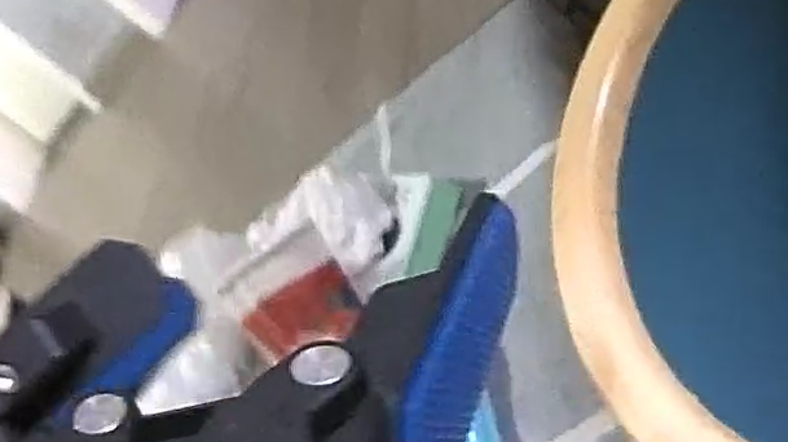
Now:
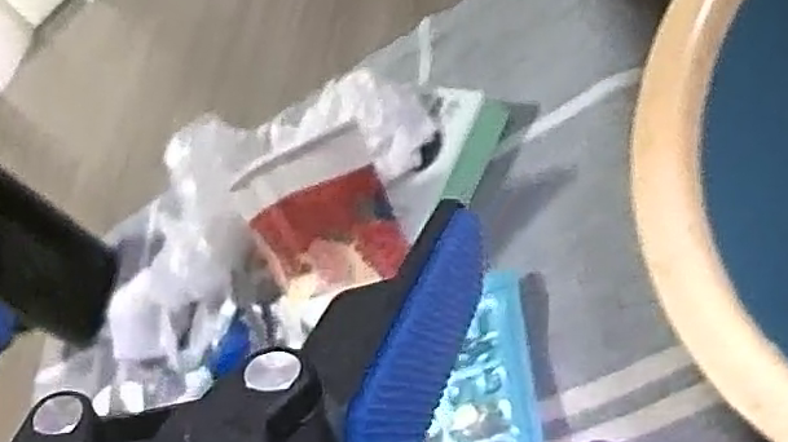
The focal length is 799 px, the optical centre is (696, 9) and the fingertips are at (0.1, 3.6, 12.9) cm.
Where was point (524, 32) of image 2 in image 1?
[469, 109]
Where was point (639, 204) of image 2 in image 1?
[562, 277]
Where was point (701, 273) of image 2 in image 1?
[623, 335]
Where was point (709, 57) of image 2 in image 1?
[620, 119]
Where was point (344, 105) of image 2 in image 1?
[308, 203]
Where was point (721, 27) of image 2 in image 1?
[628, 88]
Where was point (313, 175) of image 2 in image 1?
[287, 273]
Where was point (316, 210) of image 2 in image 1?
[294, 306]
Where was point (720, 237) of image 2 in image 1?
[640, 295]
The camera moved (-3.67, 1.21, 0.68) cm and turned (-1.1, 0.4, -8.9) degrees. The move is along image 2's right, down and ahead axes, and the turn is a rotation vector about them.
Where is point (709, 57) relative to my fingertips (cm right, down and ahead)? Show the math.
In image 1: (620, 119)
Lens distortion: small
Corrected for the turn = (620, 119) rotated by (1.1, -0.4, 8.9) degrees = (600, 90)
Shift in x = 600 - 709 = -109 px
Pixels from centre = 600 - 696 = -96 px
Depth = (focal length × move right - pixels from centre × move ahead) / shift = (799 × (-3.67) - (-96) × 0.68) / (-109) = (-2932.33 - (-65.28)) / (-109) = -2867.05 / (-109) = 26.3 cm
Right of the camera = (x - centre x) × depth / focal length = (709 - 696) × 26.3 / 799 = 0.4 cm
Down from the camera = (y - centre y) × depth / focal length = (57 - 9) × 26.3 / 799 = 1.6 cm
From the fingertips = (right, down, depth) - fingertips = (0.4, 1.6, 26.3) - (0.1, 3.6, 12.9) = (0.3, -2.0, 13.4) cm
Would closing now pinch that exact spot? no
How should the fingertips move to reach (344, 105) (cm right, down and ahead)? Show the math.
In image 1: (308, 203)
Lens distortion: too large to triangulate
Estimated depth ≈ 31.3 cm
Right of the camera ≈ -14.9 cm
Down from the camera ≈ 4.0 cm
From the fingertips = (right, down, depth) - fingertips = (-14.9, 4.0, 31.3) - (0.1, 3.6, 12.9) = (-15.0, 0.4, 18.4) cm
Would closing now pinch that exact spot? no
